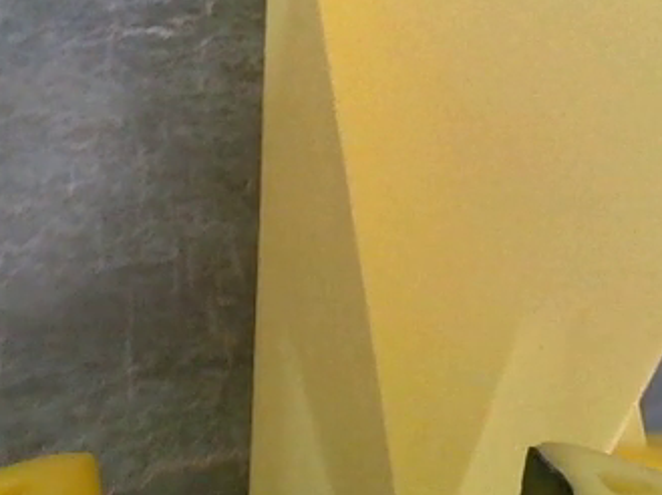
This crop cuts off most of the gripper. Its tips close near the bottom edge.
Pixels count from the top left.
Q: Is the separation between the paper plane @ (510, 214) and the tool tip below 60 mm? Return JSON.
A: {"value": false}
